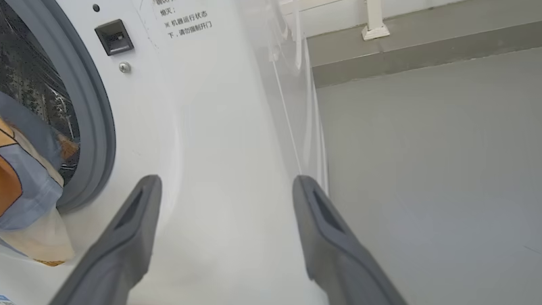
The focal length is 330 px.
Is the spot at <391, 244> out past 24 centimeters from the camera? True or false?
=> true
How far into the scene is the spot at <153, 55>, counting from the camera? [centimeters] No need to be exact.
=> Close to 21 centimeters.
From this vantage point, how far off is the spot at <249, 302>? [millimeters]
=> Roughly 375 millimeters.
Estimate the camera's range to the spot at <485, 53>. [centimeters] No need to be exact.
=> It's 88 centimeters away.
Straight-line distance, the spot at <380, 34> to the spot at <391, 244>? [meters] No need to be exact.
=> Just about 0.63 meters.
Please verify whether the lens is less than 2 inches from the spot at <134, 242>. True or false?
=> false
